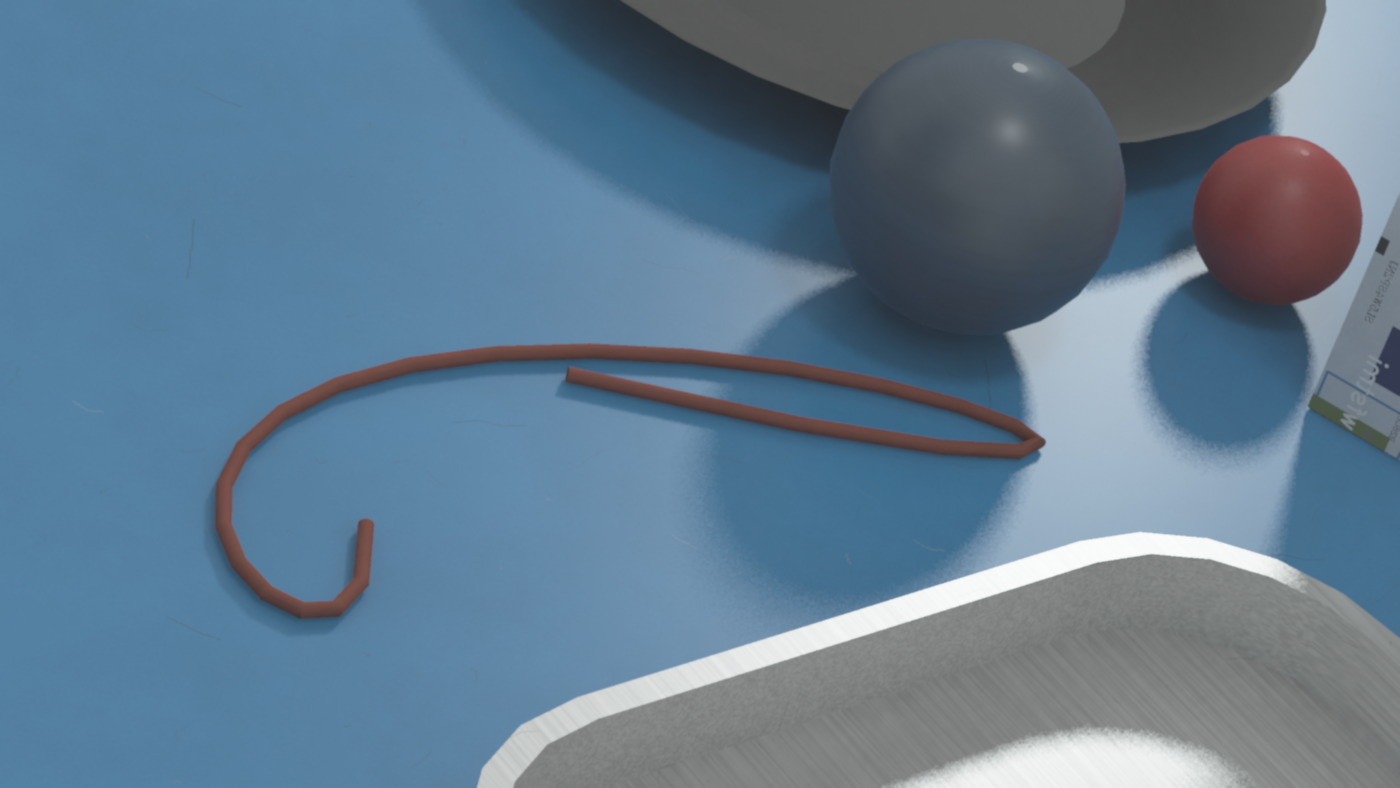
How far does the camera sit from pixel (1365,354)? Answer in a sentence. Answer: From the viewpoint of this photo, pixel (1365,354) is 107.1 centimeters away.
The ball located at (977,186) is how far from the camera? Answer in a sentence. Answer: In camera coordinates, the ball located at (977,186) has a depth of 102.8 centimeters.
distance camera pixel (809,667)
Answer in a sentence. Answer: The range from the camera to pixel (809,667) is 93.8 centimeters.
